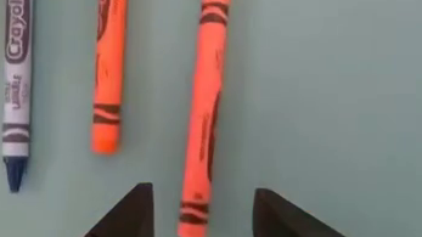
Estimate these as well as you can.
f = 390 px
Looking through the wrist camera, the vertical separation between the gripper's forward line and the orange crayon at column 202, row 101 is 2.4 centimeters up.
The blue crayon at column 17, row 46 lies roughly 8.0 centimeters from the fingertips.
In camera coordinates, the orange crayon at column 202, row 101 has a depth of 12.2 centimeters.
